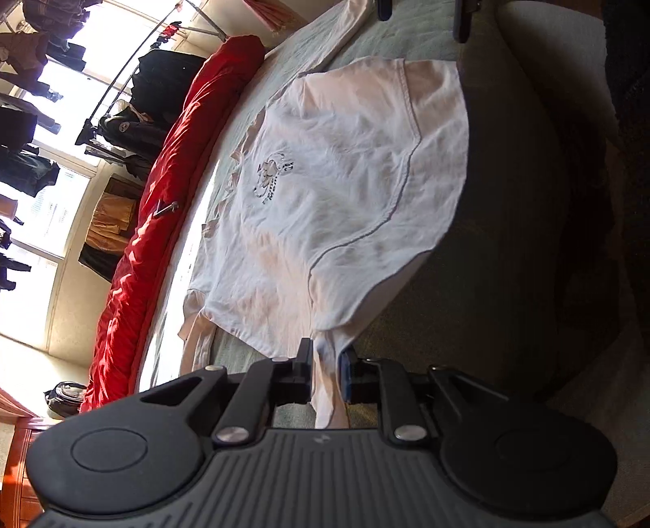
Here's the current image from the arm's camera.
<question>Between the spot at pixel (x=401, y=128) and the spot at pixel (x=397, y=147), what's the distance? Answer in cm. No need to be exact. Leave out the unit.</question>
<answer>2</answer>
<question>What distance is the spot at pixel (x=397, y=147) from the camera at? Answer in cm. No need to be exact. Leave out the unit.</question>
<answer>23</answer>
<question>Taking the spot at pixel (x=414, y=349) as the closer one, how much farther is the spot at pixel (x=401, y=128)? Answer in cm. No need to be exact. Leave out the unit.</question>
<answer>4</answer>
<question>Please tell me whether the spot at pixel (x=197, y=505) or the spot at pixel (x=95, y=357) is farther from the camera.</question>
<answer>spot at pixel (x=95, y=357)</answer>
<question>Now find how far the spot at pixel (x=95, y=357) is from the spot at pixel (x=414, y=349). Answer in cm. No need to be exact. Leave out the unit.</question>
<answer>139</answer>
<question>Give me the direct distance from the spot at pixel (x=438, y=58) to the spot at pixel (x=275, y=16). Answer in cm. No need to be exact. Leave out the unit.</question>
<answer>220</answer>
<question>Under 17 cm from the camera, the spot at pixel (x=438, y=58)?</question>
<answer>nope</answer>
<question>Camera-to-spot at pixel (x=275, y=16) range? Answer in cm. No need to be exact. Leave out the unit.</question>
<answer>161</answer>
